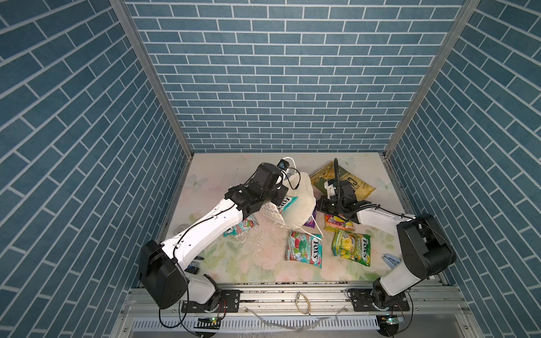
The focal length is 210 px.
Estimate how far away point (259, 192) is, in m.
0.572
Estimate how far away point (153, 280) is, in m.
0.438
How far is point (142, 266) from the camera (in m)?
0.431
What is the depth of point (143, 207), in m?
0.850
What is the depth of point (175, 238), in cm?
44.0
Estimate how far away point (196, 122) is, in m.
1.104
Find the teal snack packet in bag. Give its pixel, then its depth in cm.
(303, 247), 84.1 cm
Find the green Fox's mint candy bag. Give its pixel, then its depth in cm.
(251, 222), 92.7 cm
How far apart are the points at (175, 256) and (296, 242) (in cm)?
53.5
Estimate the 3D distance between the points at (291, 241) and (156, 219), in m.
0.622
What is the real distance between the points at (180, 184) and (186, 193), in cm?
11.5
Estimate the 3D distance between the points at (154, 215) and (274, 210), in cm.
57.2
